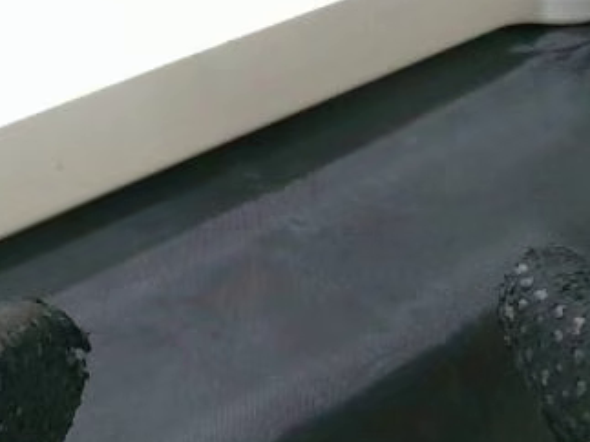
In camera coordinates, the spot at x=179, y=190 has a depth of 21.5 centimeters.
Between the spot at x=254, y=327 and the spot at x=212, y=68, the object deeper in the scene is the spot at x=212, y=68.
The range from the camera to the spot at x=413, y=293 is 18.2 centimeters.
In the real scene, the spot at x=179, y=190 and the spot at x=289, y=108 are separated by 4.4 centimeters, point to point.
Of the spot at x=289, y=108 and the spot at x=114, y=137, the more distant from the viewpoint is the spot at x=289, y=108.
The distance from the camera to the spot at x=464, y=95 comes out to 24.6 centimeters.
